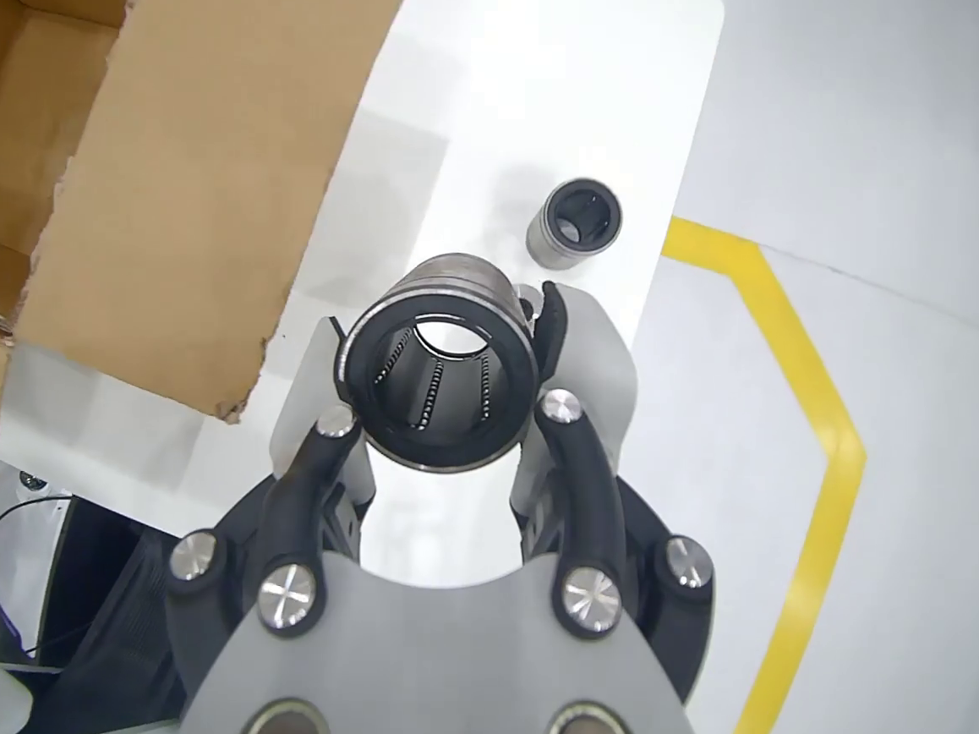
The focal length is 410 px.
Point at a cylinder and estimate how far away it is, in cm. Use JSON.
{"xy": [577, 219], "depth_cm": 31.3}
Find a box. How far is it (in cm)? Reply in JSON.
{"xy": [150, 73], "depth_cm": 17.6}
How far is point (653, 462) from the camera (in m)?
0.903
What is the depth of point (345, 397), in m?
0.094
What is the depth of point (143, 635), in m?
0.573
